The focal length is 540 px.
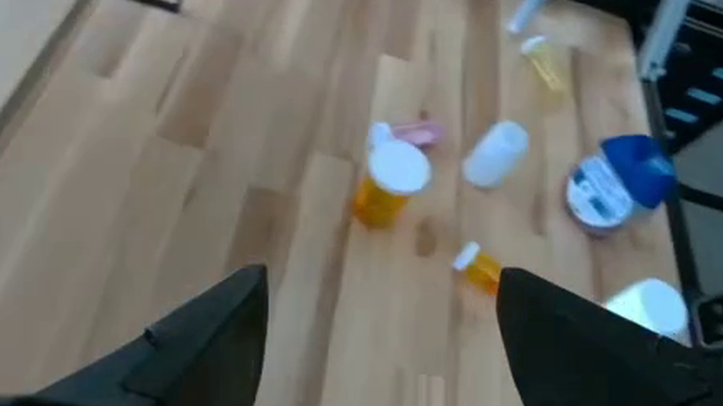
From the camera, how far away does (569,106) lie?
1.951 ft

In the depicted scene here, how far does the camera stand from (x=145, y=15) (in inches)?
19.36

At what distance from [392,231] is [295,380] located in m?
0.146

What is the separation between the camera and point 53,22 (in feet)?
0.915

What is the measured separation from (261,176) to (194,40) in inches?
6.18

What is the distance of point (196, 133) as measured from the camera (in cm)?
44.4

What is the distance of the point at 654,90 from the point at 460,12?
25.6 cm

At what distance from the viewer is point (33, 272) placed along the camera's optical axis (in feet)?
1.167

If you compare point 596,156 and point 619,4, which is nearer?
point 596,156

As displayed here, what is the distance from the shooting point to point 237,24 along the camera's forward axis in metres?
0.519

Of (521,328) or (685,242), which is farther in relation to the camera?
(685,242)

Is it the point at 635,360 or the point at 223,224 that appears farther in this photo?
the point at 223,224

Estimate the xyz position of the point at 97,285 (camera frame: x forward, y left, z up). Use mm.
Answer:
(364, 183, -57)

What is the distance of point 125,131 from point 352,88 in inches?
8.27

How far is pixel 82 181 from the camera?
395 mm

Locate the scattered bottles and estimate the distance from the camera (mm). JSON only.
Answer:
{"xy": [390, 184], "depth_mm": 392}

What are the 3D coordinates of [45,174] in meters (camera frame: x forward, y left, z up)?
(0.390, 0.235, 0.021)

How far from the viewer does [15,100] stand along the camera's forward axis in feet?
0.837
